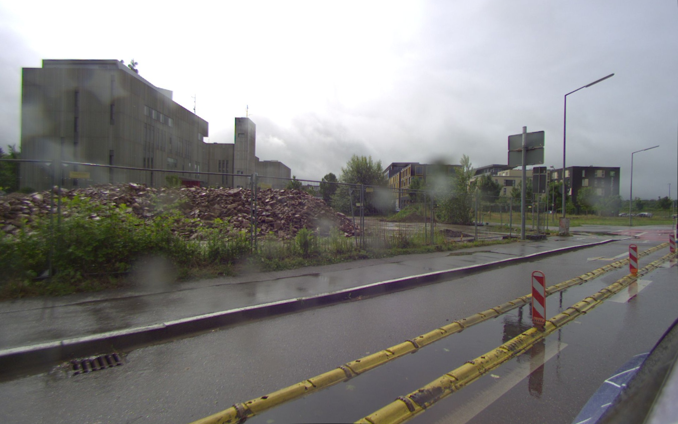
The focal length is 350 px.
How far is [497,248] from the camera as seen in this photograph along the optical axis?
512 inches

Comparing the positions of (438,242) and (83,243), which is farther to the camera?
(438,242)

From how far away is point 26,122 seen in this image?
61.5 meters

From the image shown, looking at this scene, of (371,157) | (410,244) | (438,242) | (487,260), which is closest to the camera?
(487,260)

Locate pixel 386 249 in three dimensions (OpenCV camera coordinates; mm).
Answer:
(1512, 1175, 10242)

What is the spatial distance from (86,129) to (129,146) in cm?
694

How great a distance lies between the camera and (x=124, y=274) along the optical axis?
6475 millimetres

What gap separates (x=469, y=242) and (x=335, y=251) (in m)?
7.02

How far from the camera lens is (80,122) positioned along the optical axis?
201 ft

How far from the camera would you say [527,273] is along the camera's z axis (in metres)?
8.58

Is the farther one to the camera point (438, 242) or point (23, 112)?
point (23, 112)

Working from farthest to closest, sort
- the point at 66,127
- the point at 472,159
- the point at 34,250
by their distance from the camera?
the point at 66,127, the point at 472,159, the point at 34,250

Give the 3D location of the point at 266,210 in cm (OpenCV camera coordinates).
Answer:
(-313, 12, 1624)

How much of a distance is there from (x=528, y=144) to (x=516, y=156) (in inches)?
29.0

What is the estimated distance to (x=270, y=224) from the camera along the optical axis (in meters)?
15.0

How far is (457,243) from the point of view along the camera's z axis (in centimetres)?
1323

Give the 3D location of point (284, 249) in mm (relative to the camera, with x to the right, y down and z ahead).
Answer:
(-1224, 966, 8491)

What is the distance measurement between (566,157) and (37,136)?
7774cm

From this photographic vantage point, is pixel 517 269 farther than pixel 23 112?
No

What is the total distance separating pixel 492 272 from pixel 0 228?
33.9 ft

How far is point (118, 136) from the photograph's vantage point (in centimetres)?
6093

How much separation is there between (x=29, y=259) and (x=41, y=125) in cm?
7418

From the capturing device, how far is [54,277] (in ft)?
17.5
